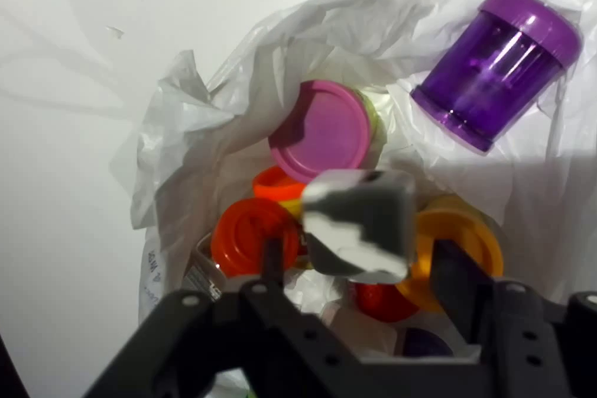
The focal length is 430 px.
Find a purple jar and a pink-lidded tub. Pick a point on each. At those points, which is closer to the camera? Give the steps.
Purple jar: pixel (497, 71), depth ≈ 18.3 cm
Pink-lidded tub: pixel (323, 133), depth ≈ 20.7 cm
Compare the depths: 18.3 < 20.7
Closer to the camera: purple jar
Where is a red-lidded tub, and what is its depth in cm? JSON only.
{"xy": [249, 236], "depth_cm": 21.0}
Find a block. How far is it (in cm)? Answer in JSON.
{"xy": [360, 224], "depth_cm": 16.6}
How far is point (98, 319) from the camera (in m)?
0.40
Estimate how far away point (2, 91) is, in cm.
36.5
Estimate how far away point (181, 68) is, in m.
0.18
